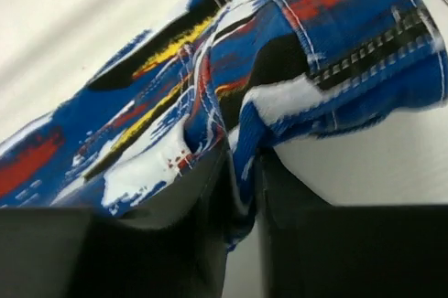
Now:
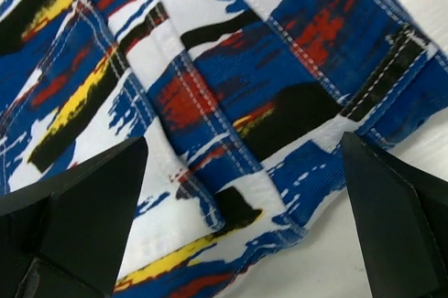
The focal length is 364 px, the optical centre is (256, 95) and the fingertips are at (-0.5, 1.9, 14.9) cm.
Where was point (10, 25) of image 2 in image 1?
[126, 65]
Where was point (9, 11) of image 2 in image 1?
[129, 55]
